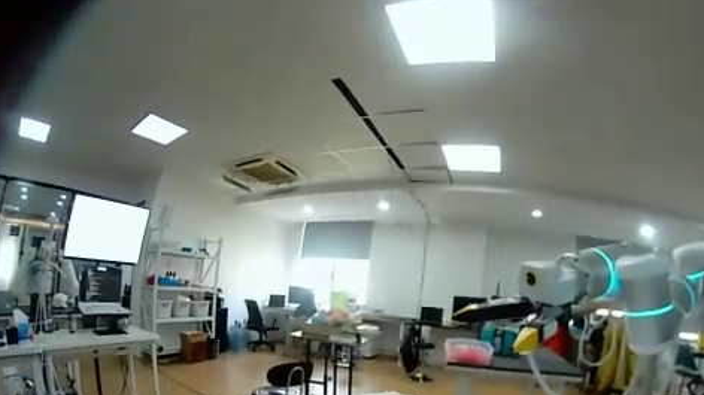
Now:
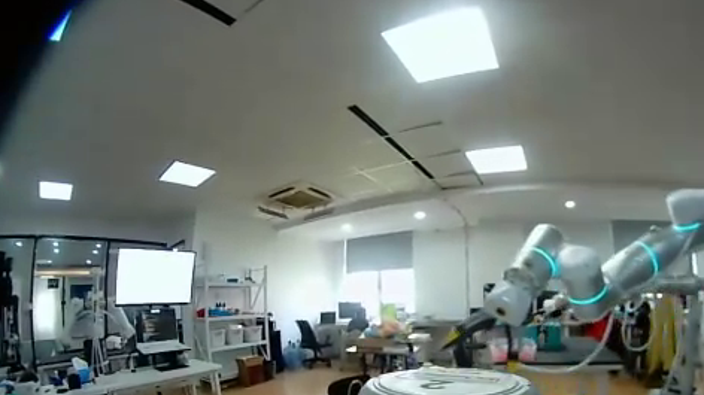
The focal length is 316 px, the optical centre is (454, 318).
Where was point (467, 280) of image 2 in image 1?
[422, 279]
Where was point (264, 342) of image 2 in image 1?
[210, 318]
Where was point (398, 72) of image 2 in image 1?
[392, 50]
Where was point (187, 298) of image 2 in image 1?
[134, 259]
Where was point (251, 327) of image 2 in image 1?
[199, 301]
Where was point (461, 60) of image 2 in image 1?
[458, 48]
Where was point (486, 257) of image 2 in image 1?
[445, 257]
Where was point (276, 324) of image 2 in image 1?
[224, 301]
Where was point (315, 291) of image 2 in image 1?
[267, 271]
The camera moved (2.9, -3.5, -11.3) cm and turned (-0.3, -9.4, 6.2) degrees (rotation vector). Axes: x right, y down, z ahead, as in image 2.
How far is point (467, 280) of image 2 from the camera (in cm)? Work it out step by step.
Same point in image 1: (422, 279)
Lens distortion: small
Without the rotation = (422, 279) rotated by (0.3, 9.4, -6.2) degrees = (470, 278)
Disparity in x = 470 - 467 = 3 px, too small to triangulate
Depth by eye ≈ 492.0 cm
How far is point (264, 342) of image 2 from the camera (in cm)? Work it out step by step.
Same point in image 1: (210, 318)
Lens distortion: too large to triangulate
Depth by eye ≈ 421.2 cm
